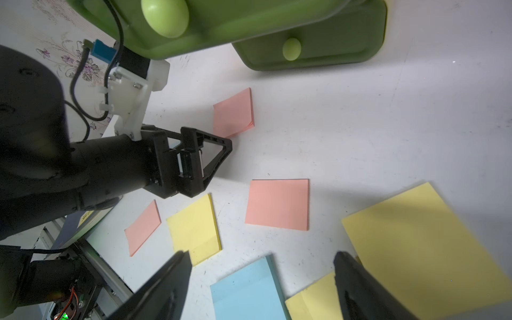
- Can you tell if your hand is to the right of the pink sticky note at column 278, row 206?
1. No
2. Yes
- 1. No
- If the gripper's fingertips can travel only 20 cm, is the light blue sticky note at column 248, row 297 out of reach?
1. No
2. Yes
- 1. No
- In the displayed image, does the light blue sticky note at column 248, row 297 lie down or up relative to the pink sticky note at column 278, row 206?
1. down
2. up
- 1. down
